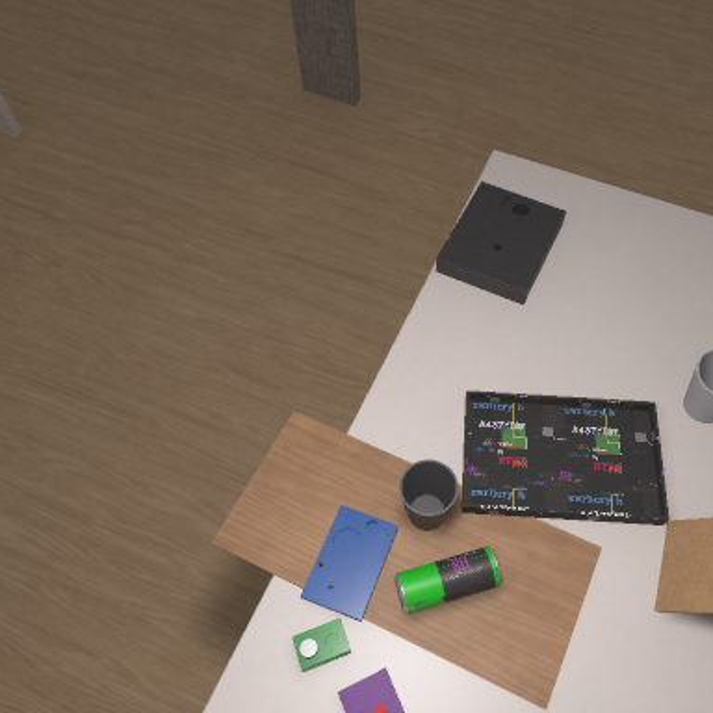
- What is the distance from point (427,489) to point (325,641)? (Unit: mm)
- 239 millimeters
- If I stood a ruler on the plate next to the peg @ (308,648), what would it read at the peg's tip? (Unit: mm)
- 13 millimeters
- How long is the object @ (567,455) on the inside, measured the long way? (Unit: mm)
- 275 millimeters
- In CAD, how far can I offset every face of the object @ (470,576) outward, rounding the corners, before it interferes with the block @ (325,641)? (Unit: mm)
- 78 millimeters
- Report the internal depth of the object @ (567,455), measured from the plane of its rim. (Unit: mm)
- 23 millimeters
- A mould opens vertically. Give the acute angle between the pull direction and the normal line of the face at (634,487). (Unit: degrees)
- 0 deg
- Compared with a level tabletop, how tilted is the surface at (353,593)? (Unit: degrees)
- 0 deg
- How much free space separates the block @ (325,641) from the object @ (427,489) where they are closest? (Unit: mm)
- 155 millimeters
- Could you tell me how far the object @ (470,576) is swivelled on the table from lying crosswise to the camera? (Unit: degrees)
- 14 deg
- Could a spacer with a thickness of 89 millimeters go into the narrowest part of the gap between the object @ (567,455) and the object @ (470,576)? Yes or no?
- No
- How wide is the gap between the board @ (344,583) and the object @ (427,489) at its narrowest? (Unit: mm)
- 18 millimeters
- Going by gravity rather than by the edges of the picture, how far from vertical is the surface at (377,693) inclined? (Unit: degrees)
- 90 deg
